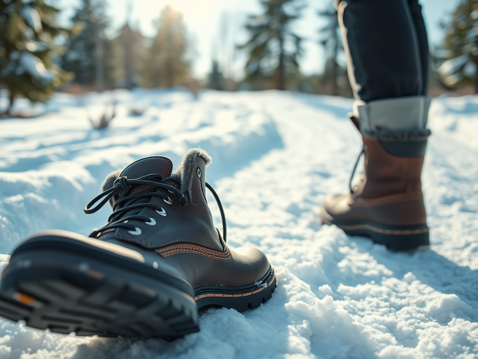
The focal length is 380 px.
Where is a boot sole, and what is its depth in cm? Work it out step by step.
Location: (383, 232)
Opposite edges: (322, 220), (429, 241)
Apparent span = sqrt((429 - 322)^2 + (241 - 220)^2) = 109 px
True span ≈ 20.2 cm
Distance = focal length * true span / apparent span = 380 * 20.2 / 109 = 70.4 cm
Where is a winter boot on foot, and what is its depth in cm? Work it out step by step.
Location: (386, 176)
Opposite edges: (376, 242), (399, 97)
Apparent span = sqrt((399 - 376)^2 + (242 - 97)^2) = 147 px
True span ≈ 27.4 cm
Distance = focal length * true span / apparent span = 380 * 27.4 / 147 = 70.8 cm
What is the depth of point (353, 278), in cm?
61.3
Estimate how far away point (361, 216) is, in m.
0.76
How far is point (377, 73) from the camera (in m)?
0.68
